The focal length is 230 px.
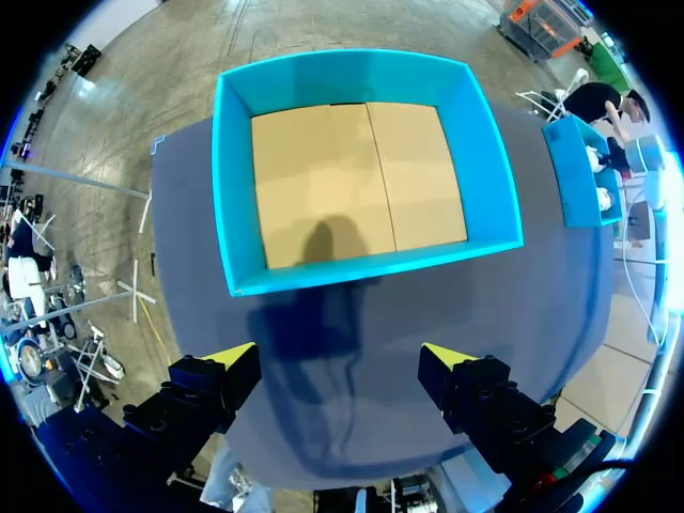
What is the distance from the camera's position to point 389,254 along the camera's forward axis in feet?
1.052

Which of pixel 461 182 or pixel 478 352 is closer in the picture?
pixel 461 182

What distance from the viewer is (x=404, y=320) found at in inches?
14.81

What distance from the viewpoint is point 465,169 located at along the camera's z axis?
32.7 cm

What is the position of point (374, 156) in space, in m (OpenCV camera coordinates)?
(0.058, -0.177, 0.350)

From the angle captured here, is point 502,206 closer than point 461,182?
Yes

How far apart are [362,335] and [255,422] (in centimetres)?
31.7

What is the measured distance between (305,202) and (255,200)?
81 millimetres

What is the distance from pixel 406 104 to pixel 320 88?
6.78 inches

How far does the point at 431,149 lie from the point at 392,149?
7.7 centimetres

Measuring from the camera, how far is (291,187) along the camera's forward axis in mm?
345

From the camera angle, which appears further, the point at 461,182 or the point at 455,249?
the point at 461,182

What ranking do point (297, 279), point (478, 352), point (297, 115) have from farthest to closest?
point (478, 352) → point (297, 115) → point (297, 279)

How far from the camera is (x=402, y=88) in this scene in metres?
0.293

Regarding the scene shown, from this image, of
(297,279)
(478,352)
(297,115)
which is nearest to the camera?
(297,279)

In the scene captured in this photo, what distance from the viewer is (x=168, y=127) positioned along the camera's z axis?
1026 millimetres

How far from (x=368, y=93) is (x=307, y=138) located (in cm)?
13.6

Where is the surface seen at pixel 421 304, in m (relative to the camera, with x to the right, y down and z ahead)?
(0.143, 0.075, 0.376)

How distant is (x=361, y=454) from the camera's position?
15.66 inches

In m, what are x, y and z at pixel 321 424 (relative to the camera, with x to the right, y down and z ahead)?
(-0.040, 0.343, 0.384)

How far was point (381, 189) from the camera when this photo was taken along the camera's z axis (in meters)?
0.355

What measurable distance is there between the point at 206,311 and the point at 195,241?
129 millimetres

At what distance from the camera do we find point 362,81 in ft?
0.899
